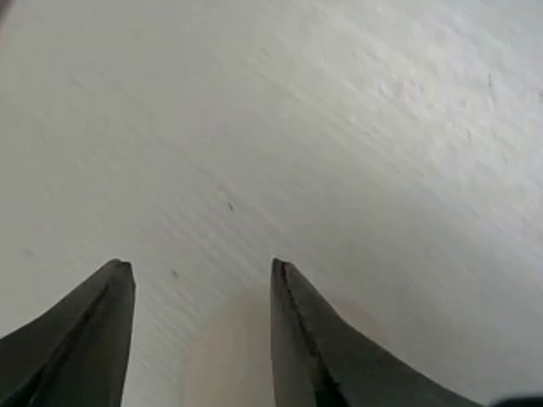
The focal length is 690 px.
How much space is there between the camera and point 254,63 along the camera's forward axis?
276 mm

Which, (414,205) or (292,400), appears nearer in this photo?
(292,400)

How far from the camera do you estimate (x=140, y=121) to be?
288 millimetres

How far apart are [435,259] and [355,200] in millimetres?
37

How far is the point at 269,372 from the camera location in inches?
10.43

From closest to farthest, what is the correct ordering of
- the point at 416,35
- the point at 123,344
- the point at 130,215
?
the point at 123,344 < the point at 416,35 < the point at 130,215

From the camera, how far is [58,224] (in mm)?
298

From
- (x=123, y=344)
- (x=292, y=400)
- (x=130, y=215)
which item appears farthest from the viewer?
(x=130, y=215)

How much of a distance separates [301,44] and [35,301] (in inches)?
6.35

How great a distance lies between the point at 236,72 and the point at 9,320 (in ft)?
0.499

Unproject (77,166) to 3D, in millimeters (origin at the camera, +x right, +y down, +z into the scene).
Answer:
(-85, -16, 295)

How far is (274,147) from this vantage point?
0.275 m

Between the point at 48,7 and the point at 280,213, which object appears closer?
the point at 280,213

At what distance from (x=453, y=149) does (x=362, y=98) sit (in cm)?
3.9

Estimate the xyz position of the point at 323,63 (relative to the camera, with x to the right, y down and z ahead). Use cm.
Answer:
(2.0, -5.5, 27.0)

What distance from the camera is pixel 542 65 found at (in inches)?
9.95

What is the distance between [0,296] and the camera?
305 mm

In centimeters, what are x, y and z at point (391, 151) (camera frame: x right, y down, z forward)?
(4.6, -2.0, 26.5)

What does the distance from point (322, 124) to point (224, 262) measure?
2.69 inches

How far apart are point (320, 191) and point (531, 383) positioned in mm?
105

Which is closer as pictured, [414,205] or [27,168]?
[414,205]

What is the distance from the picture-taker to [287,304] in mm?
123

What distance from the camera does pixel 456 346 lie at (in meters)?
0.261
